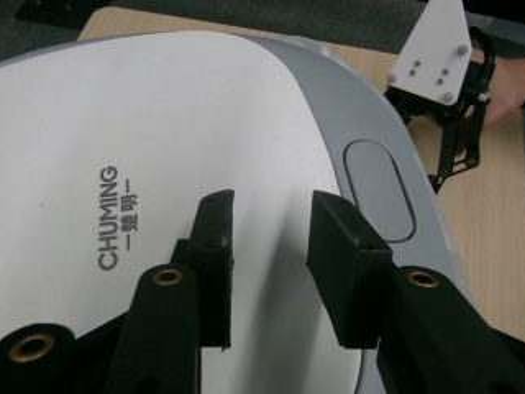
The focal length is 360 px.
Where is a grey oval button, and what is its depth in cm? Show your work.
Position in the image: (379, 189)
Edge pixels: (359, 142), (396, 241)
Span in the image = sqrt((396 - 359)**2 + (241 - 142)**2) = 106 px
Real span ~ 3.9 cm
Distance from the camera = focal length * real span / span in the image = 360 * 3.9 / 106 = 13.2 cm
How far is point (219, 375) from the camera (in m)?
0.09
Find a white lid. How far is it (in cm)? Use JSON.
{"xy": [58, 123], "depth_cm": 13.9}
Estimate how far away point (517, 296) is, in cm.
35.3
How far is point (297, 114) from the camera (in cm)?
14.0
